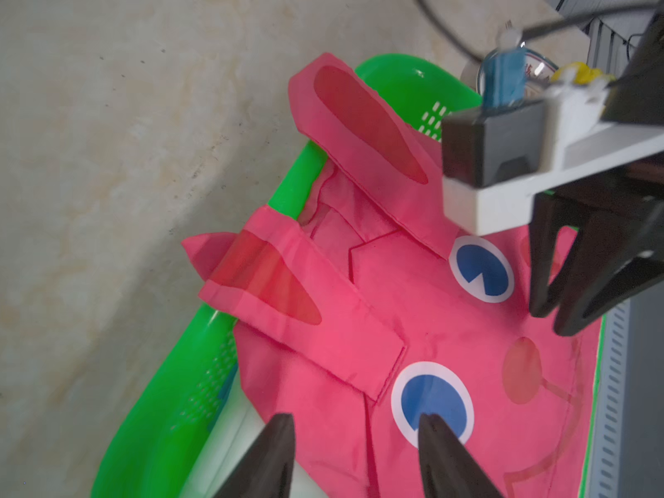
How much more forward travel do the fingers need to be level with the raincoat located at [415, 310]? The raincoat located at [415, 310] is 9 cm ahead.
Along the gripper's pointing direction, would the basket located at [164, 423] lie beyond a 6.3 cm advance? no
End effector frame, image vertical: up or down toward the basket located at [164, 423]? Shift down.
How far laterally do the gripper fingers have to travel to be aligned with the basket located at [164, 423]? 9 cm to the left, more or less.
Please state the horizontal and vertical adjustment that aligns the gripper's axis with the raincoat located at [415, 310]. Move 5 cm to the right and 2 cm down.
